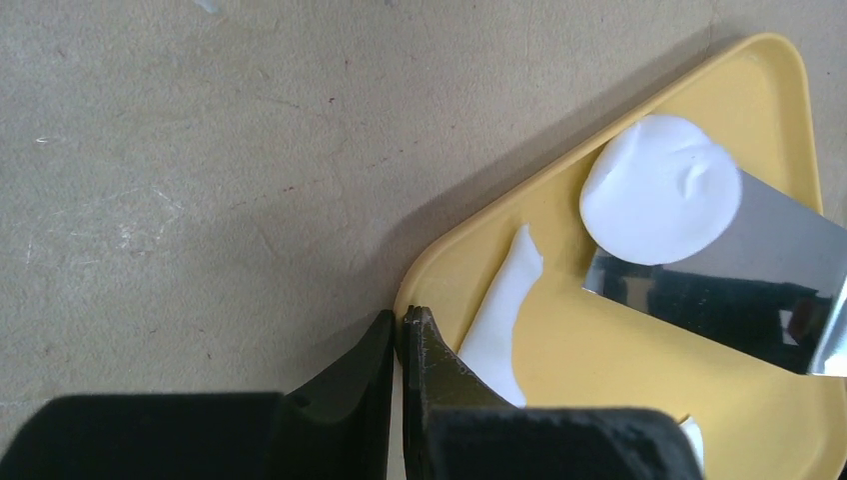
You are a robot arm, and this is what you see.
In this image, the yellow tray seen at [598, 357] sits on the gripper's right.
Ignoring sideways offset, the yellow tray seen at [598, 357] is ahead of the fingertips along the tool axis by 0.4 in.
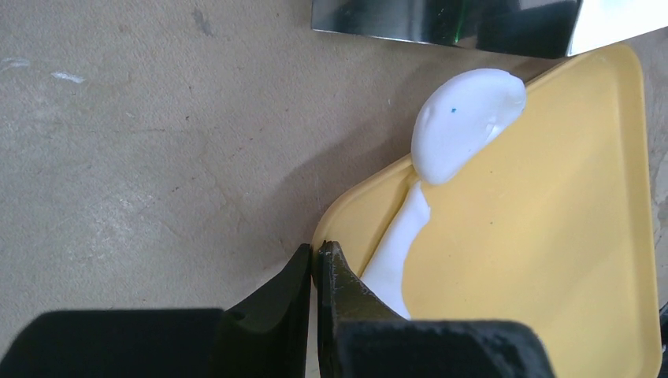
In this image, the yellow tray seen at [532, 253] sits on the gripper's right.
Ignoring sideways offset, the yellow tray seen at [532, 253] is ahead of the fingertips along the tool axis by 1.2 in.
